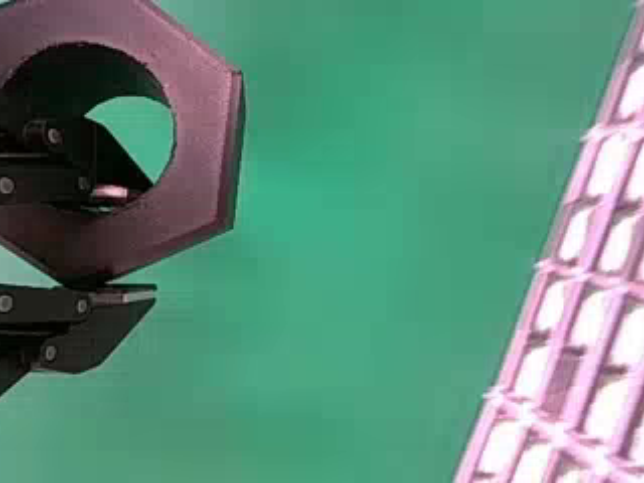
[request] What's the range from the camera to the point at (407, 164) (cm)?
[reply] 43.6
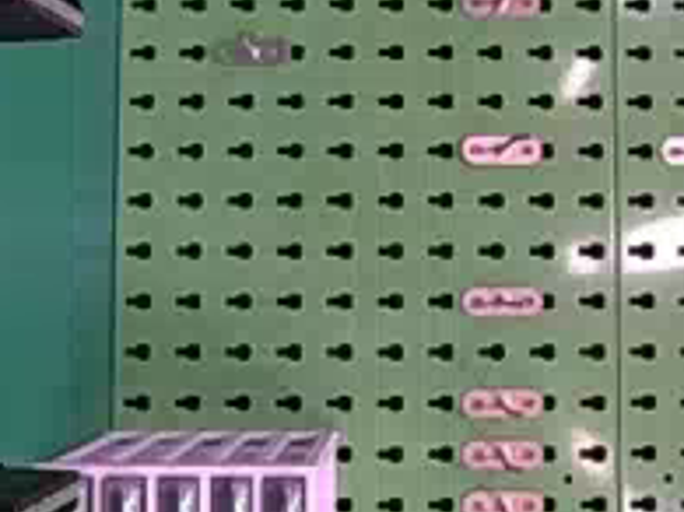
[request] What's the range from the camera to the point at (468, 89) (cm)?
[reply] 74.6
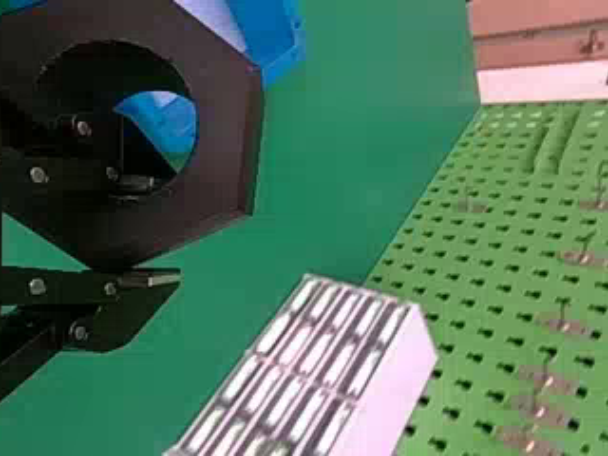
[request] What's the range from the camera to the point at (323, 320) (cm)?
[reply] 62.3
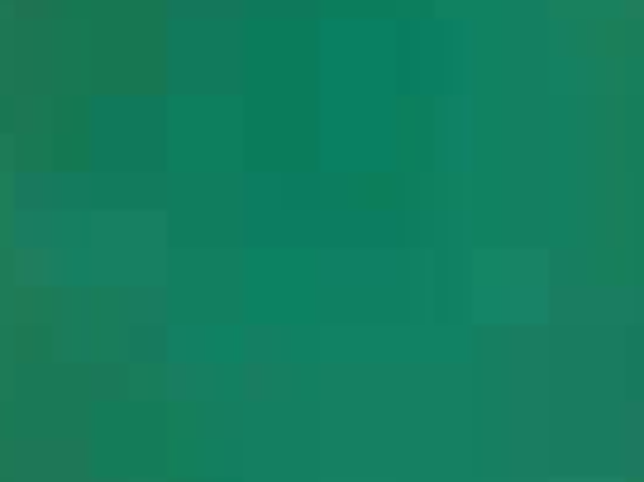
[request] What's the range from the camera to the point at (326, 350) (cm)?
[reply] 38.5
